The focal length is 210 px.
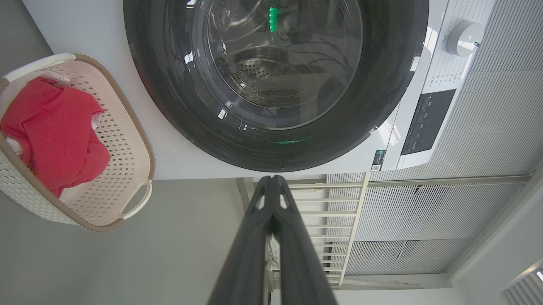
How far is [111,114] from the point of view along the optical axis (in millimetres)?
445

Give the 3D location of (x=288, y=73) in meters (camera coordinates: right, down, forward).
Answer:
(0.035, -0.192, 0.437)

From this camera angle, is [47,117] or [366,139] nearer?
[47,117]

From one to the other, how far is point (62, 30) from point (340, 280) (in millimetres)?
3158

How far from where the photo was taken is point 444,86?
1.269ft

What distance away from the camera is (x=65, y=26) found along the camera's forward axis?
0.386 metres

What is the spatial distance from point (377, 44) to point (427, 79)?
13.0cm

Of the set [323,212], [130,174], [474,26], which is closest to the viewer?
[474,26]

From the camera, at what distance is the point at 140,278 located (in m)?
0.686

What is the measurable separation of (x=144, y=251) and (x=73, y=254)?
27.0 centimetres

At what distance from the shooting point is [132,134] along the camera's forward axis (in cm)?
48.0

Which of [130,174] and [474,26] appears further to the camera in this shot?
[130,174]

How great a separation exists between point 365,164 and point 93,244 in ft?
2.364

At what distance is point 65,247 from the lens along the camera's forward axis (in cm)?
43.8

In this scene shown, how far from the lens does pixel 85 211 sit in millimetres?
437

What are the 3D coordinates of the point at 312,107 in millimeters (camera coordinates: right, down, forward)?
(89, -122, 454)

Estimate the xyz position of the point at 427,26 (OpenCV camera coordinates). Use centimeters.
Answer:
(24.2, -21.5, 30.8)

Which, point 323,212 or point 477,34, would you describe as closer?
point 477,34

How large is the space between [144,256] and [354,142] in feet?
2.546

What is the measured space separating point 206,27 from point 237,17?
0.062m

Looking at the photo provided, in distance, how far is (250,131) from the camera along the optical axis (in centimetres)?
49.6

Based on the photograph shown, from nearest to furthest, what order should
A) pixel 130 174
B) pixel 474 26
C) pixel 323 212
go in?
pixel 474 26 → pixel 130 174 → pixel 323 212

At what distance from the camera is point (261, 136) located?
0.498m
